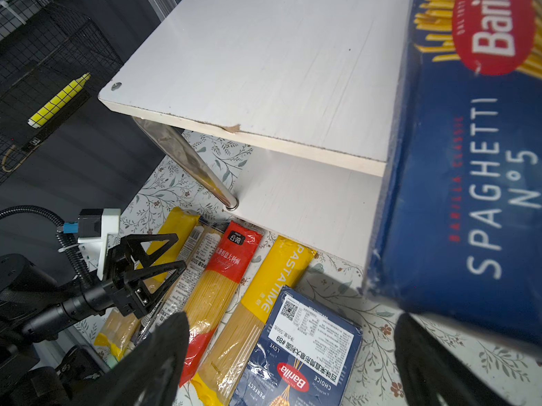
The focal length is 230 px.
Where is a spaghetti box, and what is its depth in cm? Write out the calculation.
Pixel: (304, 353)
Opposite edges: (256, 345), (346, 385)
Size in pixels = √((346 - 256)² + (385 - 345)²) = 98 px
Actual size ≈ 13.9 cm
Distance = focal length · actual size / size in pixels = 230 · 13.9 / 98 = 32.6 cm
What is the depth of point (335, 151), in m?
0.150
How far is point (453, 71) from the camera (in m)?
0.107
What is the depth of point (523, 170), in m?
0.081
